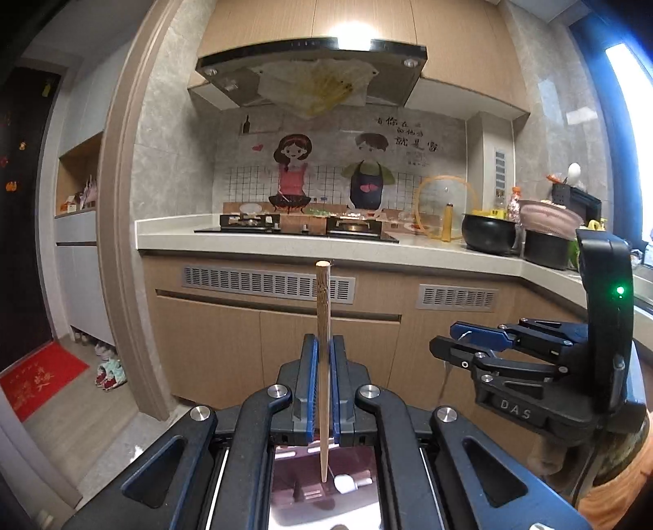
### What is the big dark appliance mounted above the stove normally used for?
It is a range hood, used to draw away smoke, steam and cooking smells.

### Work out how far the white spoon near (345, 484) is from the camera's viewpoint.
24.1 centimetres.

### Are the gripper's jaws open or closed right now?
The gripper is closed around a thin wooden stick.

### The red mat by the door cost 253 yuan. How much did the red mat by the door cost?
253 yuan

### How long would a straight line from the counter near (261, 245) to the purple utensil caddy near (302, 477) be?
58.6 centimetres.

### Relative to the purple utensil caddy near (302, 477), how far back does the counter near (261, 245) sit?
41.5 centimetres.

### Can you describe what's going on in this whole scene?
A black gripper in the foreground holds a thin wooden stick upright in a kitchen, with a second gripper marked DAS on the right. Behind them are wood-tone cabinets, a pale counter with a stove and pots, and a backsplash decorated with two cartoon figures. A doorway on the left leads to a hallway with a red mat and a pair of shoes.

